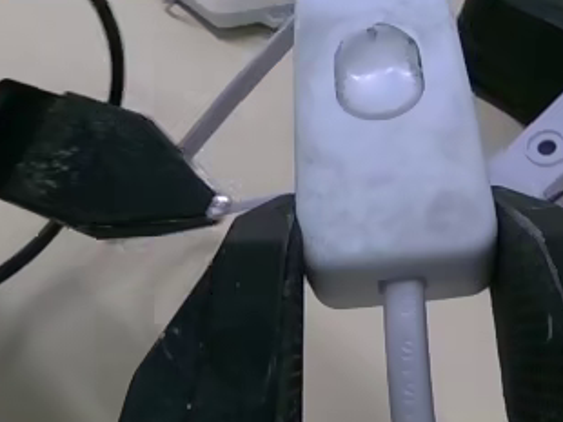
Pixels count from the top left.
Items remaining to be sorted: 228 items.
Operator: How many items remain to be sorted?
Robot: 228 items.
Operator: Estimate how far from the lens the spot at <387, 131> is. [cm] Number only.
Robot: 9.3
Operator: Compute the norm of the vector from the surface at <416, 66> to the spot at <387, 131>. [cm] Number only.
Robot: 1.3
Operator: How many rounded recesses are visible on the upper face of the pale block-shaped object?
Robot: One recess.
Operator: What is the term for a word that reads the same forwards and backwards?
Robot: A palindrome.
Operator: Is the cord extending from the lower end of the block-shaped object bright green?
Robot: No, it is pale grey.
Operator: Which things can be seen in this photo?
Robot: The photo shows a pale block-shaped object with a cord, dark gripper fingers, a black cable, and other grey and black items on a pale surface.
